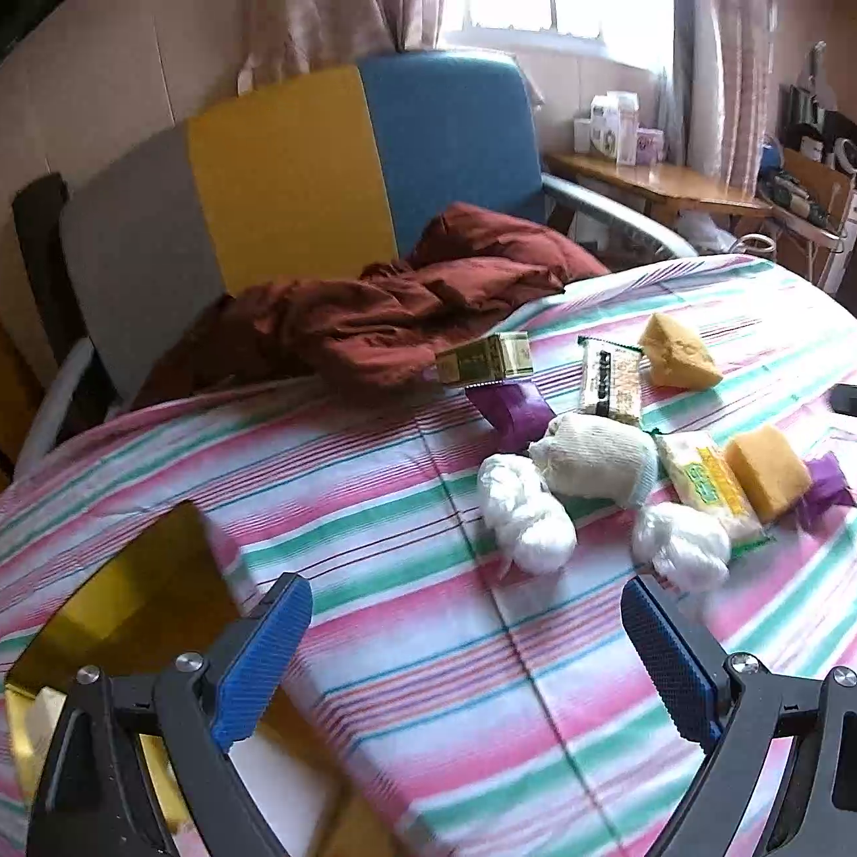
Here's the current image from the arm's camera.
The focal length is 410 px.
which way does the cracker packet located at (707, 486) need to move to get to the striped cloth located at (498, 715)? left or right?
left
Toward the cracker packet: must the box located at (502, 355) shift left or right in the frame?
right
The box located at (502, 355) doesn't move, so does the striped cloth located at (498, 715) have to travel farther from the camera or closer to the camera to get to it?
farther
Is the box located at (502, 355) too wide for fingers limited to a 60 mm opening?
no
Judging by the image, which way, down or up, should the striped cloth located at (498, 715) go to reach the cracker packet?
up
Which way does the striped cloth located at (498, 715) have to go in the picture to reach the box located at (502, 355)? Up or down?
up
